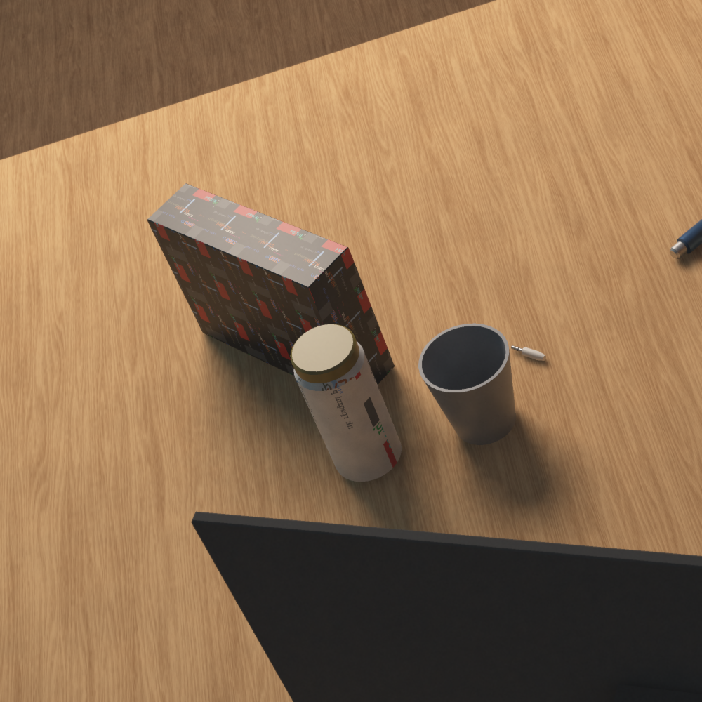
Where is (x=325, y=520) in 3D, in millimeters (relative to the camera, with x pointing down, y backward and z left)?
(152, -1510, 23)

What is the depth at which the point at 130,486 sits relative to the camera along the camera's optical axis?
1.607 meters

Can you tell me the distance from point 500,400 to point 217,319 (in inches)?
13.22

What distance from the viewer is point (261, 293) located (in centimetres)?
155.8

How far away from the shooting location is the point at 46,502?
1.623 meters

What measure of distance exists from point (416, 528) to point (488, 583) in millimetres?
523

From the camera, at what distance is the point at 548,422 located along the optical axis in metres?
1.514

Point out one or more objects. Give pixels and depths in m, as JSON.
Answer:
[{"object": "box", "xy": [262, 279], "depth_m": 1.534}, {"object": "cup", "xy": [466, 368], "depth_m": 1.532}]

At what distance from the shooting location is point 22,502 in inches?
64.29

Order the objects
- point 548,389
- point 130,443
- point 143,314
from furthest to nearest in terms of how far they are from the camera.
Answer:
point 143,314
point 130,443
point 548,389

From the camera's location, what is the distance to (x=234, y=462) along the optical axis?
5.215 feet

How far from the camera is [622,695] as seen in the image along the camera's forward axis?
0.983 m

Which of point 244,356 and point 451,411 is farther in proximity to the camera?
point 244,356

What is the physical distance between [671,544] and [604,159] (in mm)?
499

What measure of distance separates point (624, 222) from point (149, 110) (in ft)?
7.037

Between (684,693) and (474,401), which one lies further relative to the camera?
(474,401)

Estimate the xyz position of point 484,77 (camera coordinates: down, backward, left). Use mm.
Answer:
(-306, -1887, -149)

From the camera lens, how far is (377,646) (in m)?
1.046
